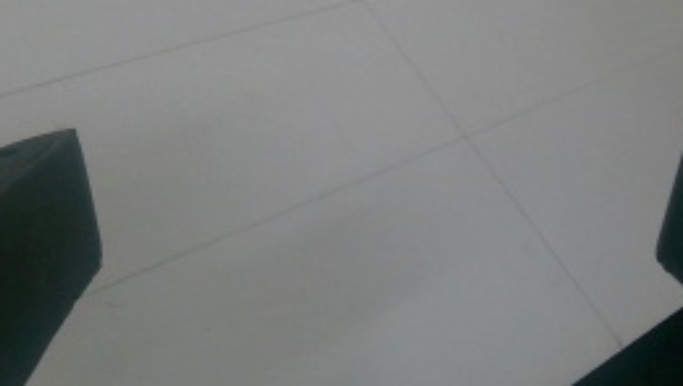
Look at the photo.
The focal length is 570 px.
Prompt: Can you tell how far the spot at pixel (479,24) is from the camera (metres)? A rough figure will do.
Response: Roughly 0.30m from the viewpoint.

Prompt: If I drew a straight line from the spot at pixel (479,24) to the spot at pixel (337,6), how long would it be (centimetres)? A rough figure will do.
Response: 8cm

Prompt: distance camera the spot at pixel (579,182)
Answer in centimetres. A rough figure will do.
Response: Approximately 26cm.

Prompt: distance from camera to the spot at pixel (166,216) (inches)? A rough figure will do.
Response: 8in.

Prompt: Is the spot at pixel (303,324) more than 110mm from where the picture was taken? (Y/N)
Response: Y.

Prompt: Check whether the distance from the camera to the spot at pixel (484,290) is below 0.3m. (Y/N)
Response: Y.

